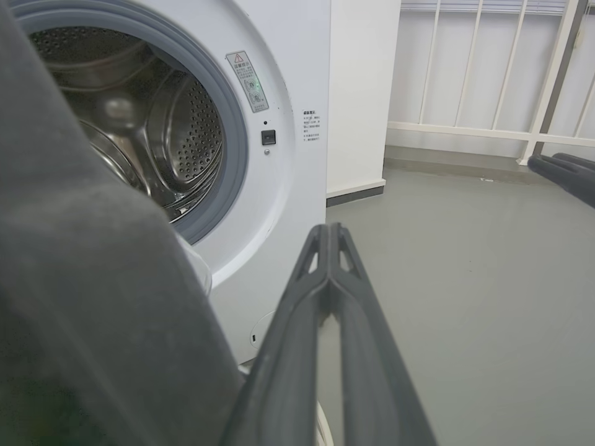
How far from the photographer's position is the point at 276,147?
0.487 metres

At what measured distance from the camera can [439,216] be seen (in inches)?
49.05

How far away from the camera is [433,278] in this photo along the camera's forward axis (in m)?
0.906

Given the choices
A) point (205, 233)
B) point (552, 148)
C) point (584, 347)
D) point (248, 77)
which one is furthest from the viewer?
point (552, 148)

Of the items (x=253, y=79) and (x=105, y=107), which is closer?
(x=253, y=79)

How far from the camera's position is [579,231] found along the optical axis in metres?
1.105

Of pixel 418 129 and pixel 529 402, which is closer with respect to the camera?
pixel 529 402

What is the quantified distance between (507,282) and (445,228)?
34.1cm

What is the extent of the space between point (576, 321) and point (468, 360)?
0.368 m

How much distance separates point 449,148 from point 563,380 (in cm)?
158.2

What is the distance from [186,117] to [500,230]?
3.864 ft

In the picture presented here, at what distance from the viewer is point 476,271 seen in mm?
922

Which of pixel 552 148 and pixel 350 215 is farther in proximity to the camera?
pixel 552 148

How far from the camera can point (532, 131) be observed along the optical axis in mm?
1659

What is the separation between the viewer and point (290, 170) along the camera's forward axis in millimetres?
504

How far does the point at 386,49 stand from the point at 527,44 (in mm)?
941

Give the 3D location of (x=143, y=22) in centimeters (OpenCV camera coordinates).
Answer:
(-17.6, -23.0, 35.6)

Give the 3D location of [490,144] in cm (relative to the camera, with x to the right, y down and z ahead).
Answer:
(125.0, -51.4, 180.8)

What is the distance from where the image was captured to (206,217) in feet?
1.616

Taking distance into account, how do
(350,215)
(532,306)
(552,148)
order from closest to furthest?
(532,306)
(350,215)
(552,148)

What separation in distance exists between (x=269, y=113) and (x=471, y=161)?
174.0 cm

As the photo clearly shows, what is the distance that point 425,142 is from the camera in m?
1.870

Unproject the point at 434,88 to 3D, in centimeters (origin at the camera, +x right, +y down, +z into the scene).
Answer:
(80.9, -80.0, 168.7)
